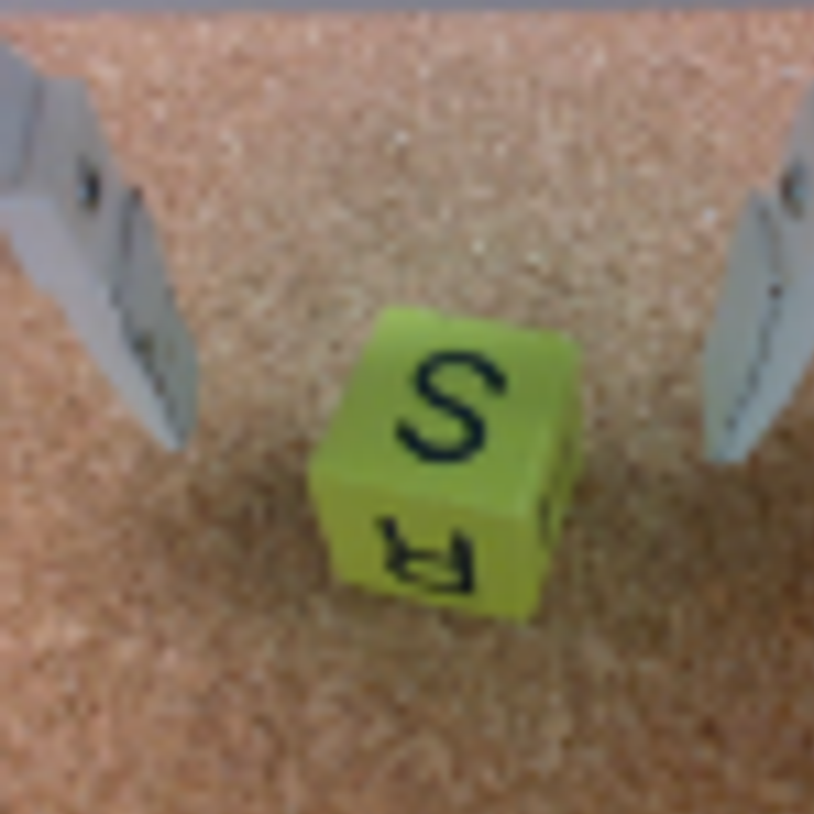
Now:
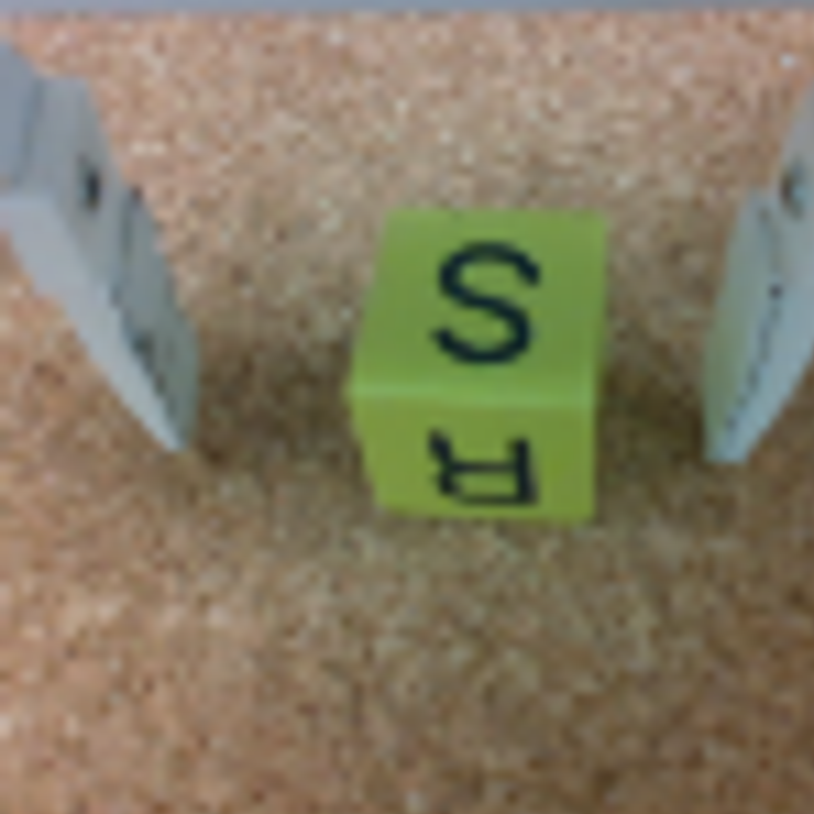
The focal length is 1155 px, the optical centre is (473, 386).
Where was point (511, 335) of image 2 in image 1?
[466, 437]
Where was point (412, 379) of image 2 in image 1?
[365, 464]
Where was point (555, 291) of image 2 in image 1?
[517, 402]
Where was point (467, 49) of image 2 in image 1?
[515, 165]
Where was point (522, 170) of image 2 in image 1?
[541, 282]
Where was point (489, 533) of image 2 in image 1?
[435, 618]
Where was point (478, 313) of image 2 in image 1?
[440, 413]
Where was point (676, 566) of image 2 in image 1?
[600, 678]
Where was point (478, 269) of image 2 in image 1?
[448, 373]
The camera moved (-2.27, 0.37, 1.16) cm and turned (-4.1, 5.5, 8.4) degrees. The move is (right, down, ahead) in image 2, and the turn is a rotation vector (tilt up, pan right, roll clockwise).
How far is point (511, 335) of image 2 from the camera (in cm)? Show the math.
Same point in image 1: (466, 437)
Lens distortion: small
Corrected for the turn = (466, 437) rotated by (4.1, -5.5, -8.4) degrees = (357, 363)
Disparity in x = 357 - 511 = -154 px
Pixels from centre = 357 - 473 = -116 px
Depth = (focal length * move right - pixels from centre * move ahead) / disparity = (1155 * (-2.27) - (-116) * 1.16) / (-154) = (-2621.85 - (-134.56)) / (-154) = -2487.29 / (-154) = 16.2 cm
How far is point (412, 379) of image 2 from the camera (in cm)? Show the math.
Same point in image 1: (365, 464)
Lens distortion: small
Corrected for the turn = (365, 464) rotated by (4.1, -5.5, -8.4) degrees = (259, 405)
Disparity in x = 259 - 412 = -153 px
Pixels from centre = 259 - 473 = -214 px
Depth = (focal length * move right - pixels from centre * move ahead) / disparity = (1155 * (-2.27) - (-214) * 1.16) / (-153) = (-2621.85 - (-248.24)) / (-153) = -2373.61 / (-153) = 15.5 cm
